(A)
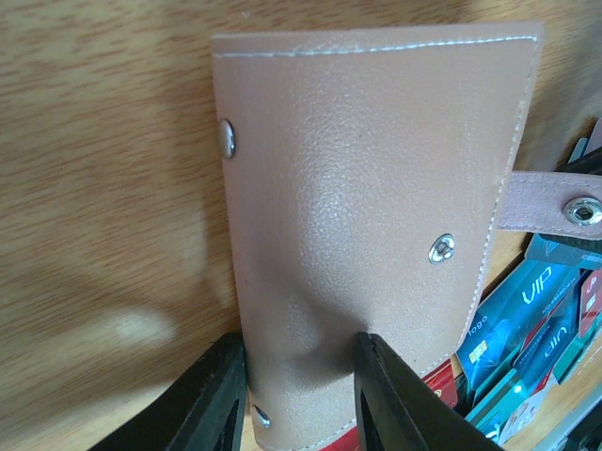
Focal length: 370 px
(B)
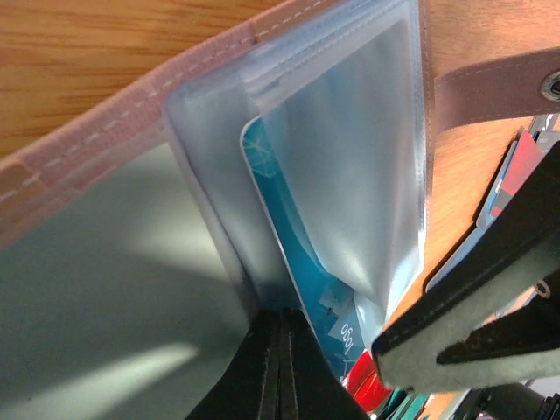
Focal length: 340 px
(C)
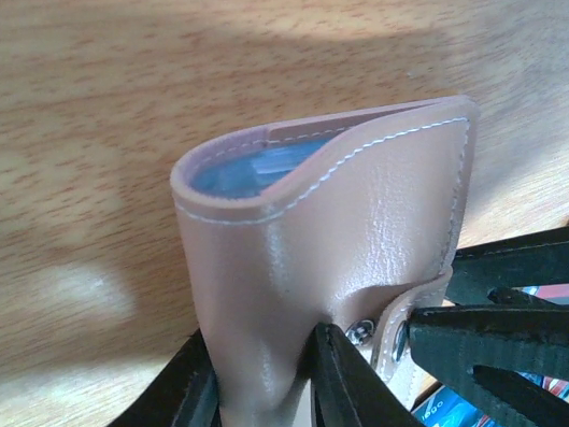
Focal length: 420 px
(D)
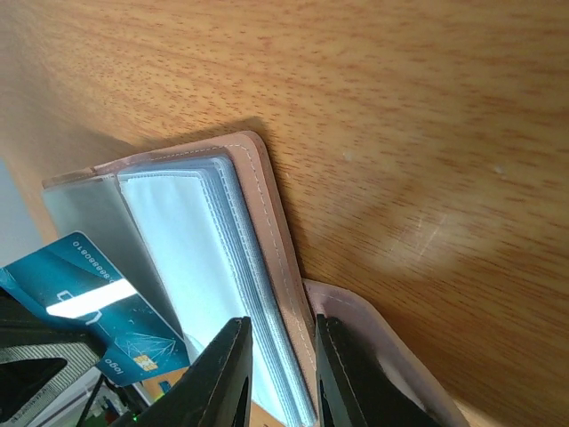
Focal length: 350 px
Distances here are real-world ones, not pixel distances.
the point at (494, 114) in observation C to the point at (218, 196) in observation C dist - 0.082 m
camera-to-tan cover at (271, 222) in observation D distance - 0.088 m
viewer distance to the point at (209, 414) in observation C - 0.081 m
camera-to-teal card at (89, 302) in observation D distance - 0.153 m
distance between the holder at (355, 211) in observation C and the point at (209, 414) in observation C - 0.048 m
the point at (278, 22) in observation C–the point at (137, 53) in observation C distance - 0.024 m
